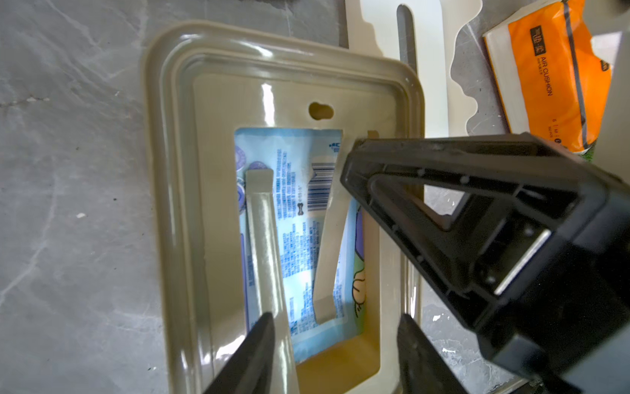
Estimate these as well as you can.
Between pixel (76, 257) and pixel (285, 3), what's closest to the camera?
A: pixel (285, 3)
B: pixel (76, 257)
B
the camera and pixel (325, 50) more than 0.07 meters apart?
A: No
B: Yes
B
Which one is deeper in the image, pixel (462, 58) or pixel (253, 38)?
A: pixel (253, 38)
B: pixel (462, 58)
B
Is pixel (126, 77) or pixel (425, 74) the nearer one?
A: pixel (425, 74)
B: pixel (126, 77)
B
